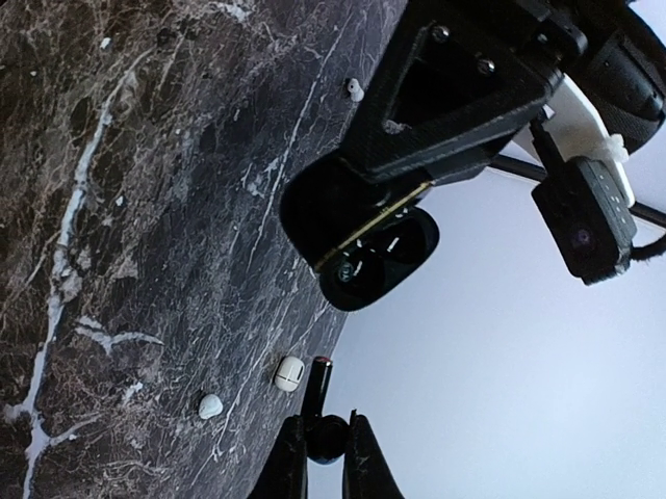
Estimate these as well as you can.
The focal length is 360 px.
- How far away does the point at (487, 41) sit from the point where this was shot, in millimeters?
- Approximately 108 millimeters.
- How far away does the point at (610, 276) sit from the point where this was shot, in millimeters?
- Approximately 117 millimeters.
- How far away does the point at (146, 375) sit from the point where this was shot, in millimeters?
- Approximately 192 millimeters.
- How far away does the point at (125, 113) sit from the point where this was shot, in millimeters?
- Approximately 132 millimeters.
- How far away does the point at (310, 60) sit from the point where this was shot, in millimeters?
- Approximately 269 millimeters.
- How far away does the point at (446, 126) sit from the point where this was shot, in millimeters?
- Approximately 107 millimeters.
